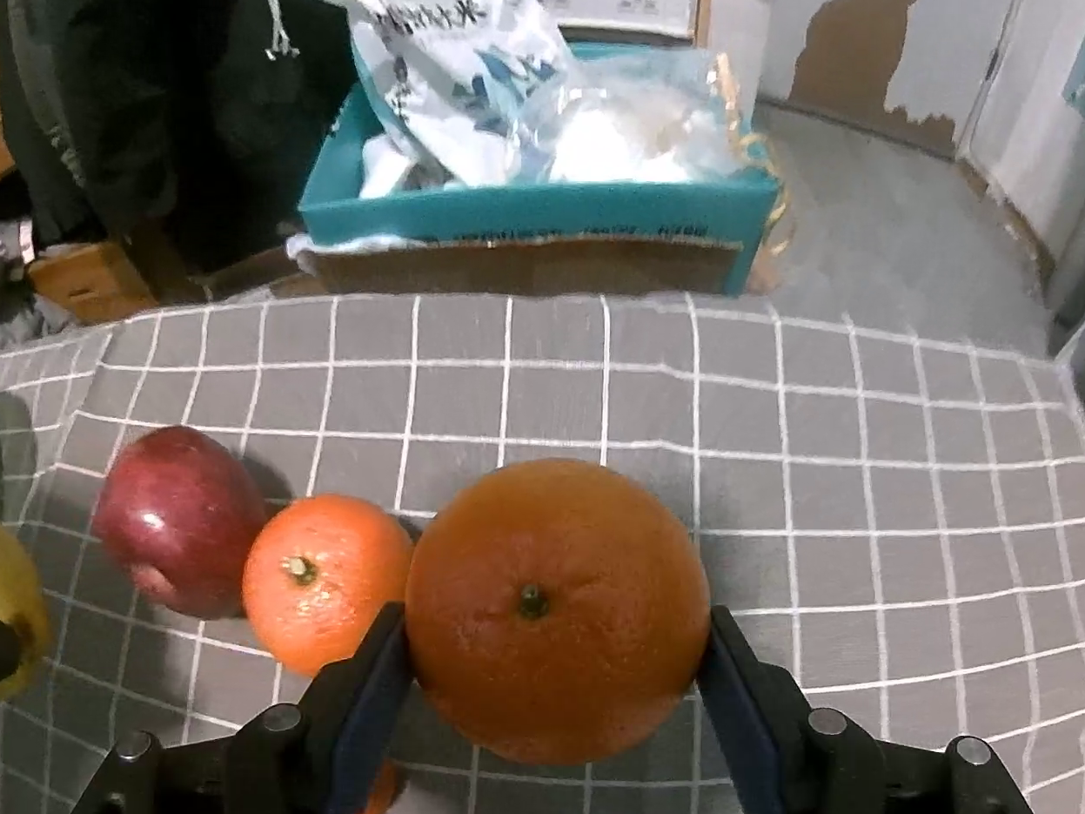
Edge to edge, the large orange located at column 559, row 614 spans two inches.
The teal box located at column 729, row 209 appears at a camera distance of thirteen inches.
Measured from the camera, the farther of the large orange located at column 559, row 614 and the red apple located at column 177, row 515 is the red apple.
